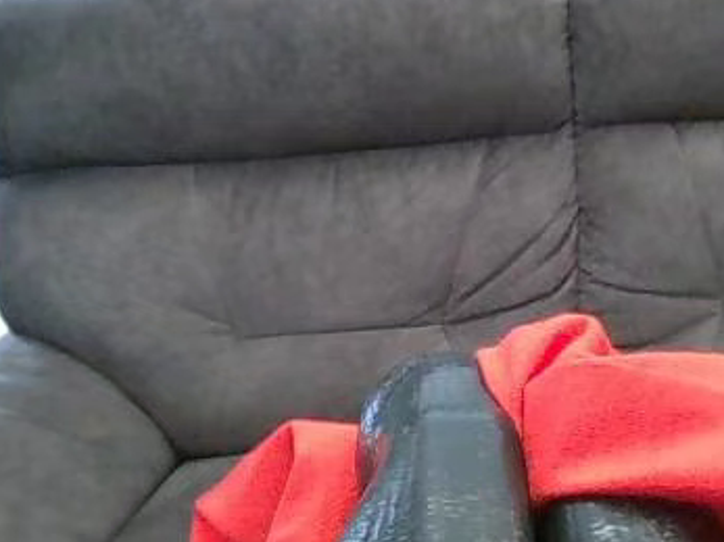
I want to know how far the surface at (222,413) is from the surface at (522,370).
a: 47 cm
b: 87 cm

b: 87 cm

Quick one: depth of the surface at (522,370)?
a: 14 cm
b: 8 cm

b: 8 cm

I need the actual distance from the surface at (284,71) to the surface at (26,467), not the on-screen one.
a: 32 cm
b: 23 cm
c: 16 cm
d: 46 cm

d: 46 cm

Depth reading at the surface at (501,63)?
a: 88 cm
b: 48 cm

a: 88 cm

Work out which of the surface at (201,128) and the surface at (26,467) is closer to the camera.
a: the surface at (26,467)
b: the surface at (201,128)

a: the surface at (26,467)

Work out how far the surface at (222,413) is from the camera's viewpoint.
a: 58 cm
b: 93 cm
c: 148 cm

b: 93 cm

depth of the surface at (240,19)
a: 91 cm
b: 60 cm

a: 91 cm

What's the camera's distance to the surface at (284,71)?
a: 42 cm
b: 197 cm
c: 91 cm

c: 91 cm

